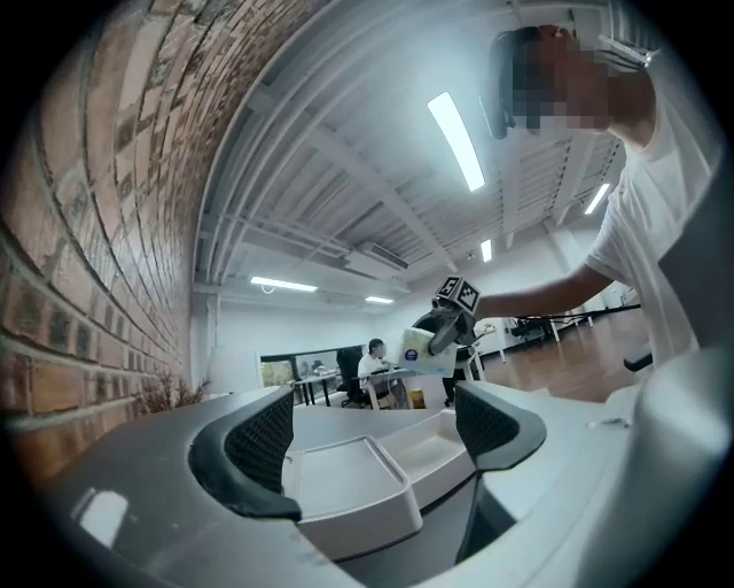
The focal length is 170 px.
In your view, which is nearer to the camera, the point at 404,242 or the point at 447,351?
the point at 447,351

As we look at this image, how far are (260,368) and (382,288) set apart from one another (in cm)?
373.5

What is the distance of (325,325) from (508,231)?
517.6 centimetres

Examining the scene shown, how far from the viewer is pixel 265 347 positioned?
3.24 meters

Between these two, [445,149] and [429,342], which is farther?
[445,149]

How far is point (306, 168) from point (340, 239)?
1.38m

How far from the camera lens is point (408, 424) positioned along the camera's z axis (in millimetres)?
519

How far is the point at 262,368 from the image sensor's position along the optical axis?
316.2 cm

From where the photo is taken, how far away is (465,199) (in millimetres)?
2454

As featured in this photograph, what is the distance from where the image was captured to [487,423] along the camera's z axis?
0.239 feet

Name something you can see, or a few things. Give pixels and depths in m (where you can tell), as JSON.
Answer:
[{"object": "box", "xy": [367, 484]}, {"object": "lifted tissue pack", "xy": [421, 348], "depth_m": 0.322}]

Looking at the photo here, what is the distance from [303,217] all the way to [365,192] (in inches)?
37.11

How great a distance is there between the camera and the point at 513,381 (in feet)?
7.28

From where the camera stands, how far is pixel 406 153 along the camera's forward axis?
64.80 inches

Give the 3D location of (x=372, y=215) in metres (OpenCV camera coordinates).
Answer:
(0.018, -1.241, 2.527)

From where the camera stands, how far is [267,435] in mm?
69

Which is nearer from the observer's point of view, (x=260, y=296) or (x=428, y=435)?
(x=428, y=435)

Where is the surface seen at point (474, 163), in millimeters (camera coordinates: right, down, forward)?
(1012, -1299, 1309)
